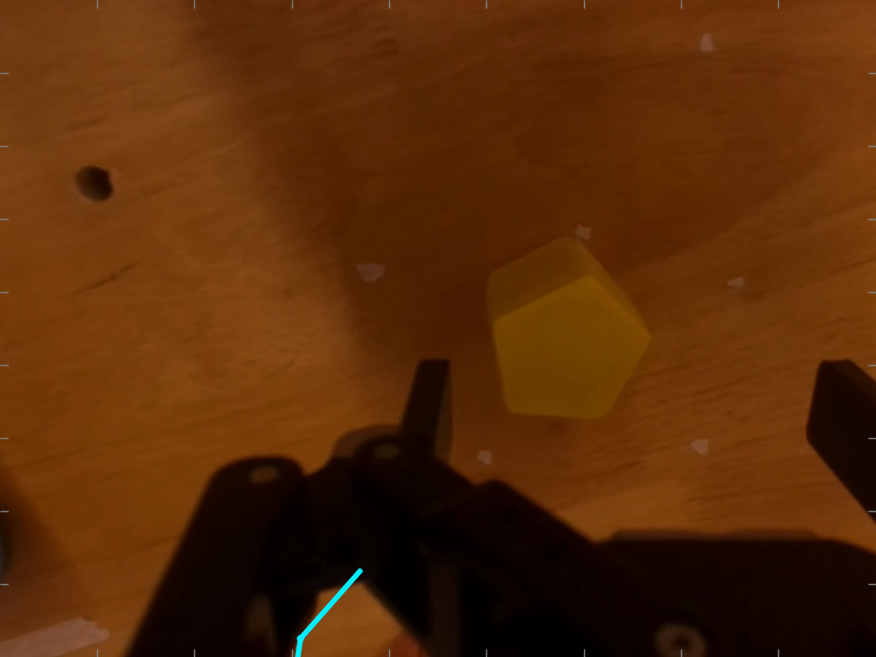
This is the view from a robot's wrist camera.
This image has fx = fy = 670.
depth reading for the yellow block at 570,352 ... 172 mm.
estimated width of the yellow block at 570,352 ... 38 mm.
